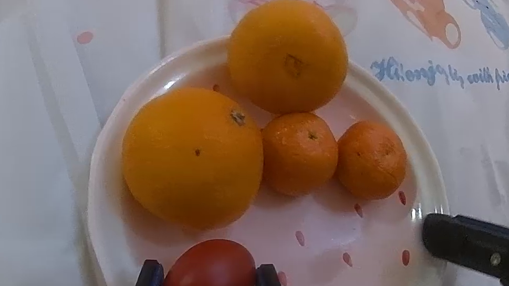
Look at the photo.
In real life, the bigger of the red tomato @ (209,283) and the orange @ (192,158) is the orange.
Left/right direction to push the orange @ (192,158) to the plate @ (350,257): right.
Moving the plate @ (350,257) over to the red tomato @ (209,283) requires a horizontal shift in the frame to the left.
The depth of the red tomato @ (209,283) relative to the plate @ (350,257), from the camera's perspective: closer.
Vertical direction of the orange @ (192,158) from the red tomato @ (209,283) in the frame: up
